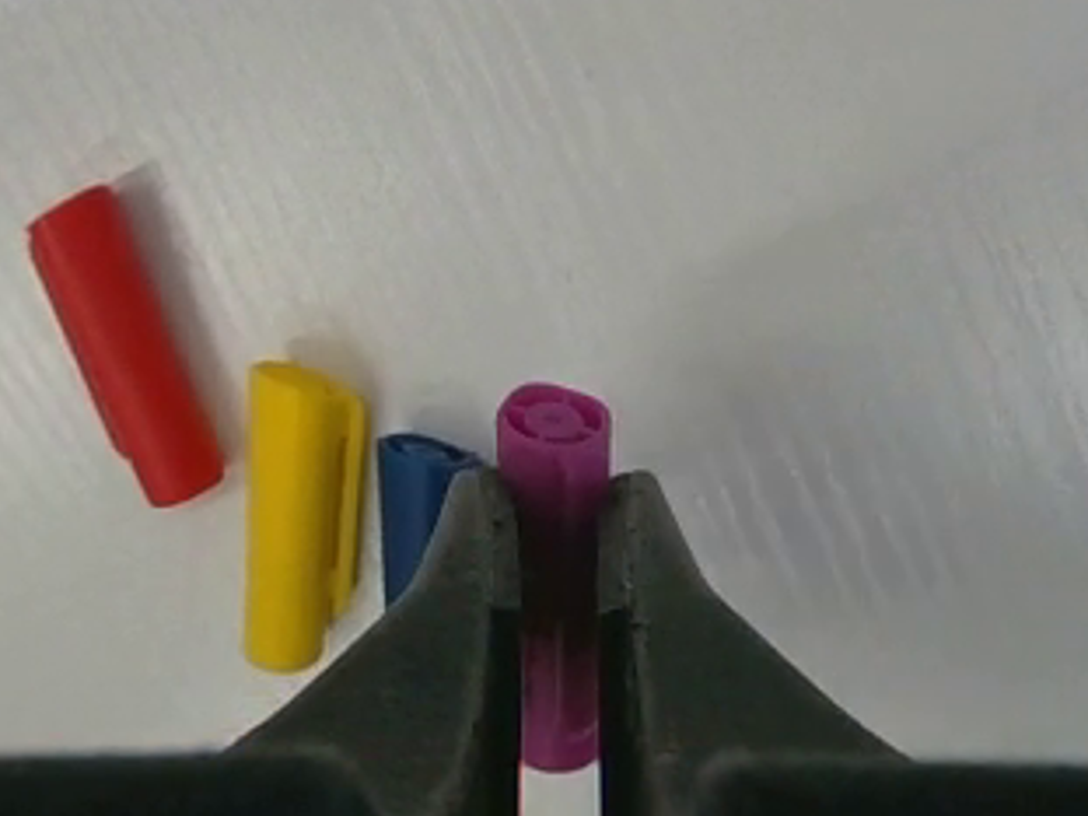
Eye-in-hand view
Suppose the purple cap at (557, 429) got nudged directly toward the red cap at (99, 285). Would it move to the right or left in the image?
left
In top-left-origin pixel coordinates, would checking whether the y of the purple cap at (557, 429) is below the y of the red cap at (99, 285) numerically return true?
no
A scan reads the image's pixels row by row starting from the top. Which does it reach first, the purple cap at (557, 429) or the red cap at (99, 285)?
the red cap
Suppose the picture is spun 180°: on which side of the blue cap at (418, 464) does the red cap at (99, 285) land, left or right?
right
